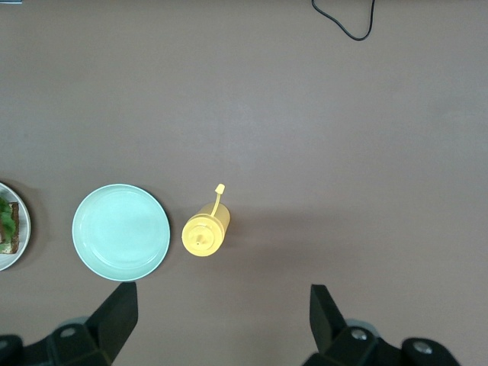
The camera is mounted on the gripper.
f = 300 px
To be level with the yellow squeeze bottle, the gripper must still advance 27.1 cm.
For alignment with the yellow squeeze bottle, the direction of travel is left.
